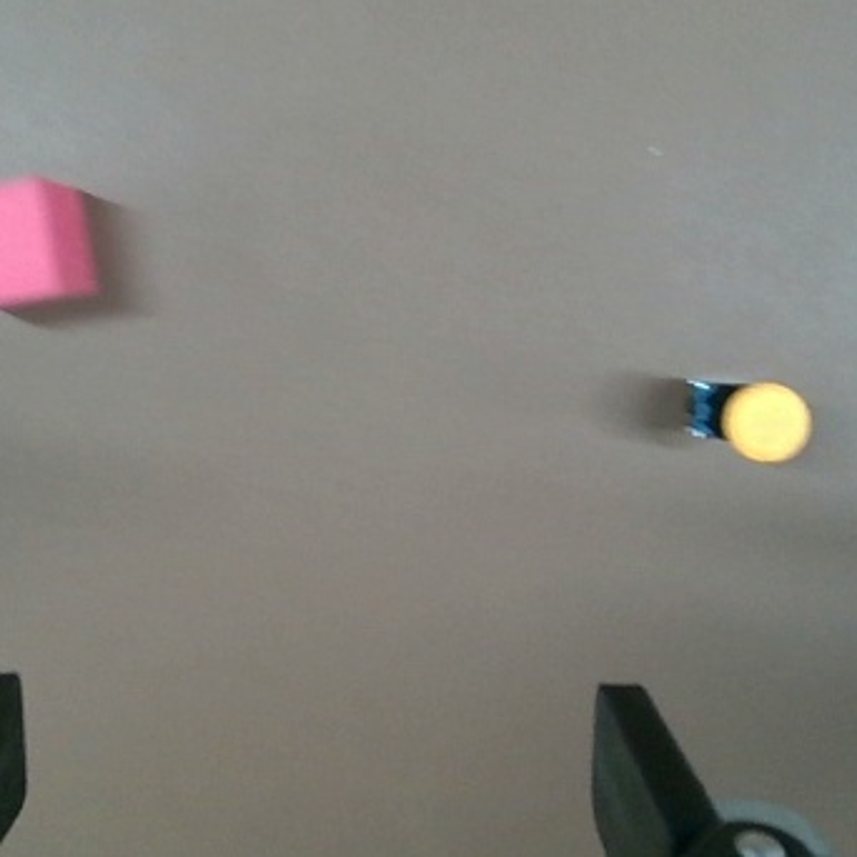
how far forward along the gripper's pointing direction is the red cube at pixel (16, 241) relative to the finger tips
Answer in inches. 13.3 in in the pointing direction.
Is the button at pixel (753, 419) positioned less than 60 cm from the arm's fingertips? Yes
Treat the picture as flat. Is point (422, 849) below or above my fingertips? Point (422, 849) appears below the fingertips in the picture.
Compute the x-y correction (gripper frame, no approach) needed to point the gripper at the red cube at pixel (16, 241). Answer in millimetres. Move the gripper 171 mm to the left and 98 mm up.
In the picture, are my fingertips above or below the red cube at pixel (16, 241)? The fingertips appear below the red cube at pixel (16, 241) in the picture.
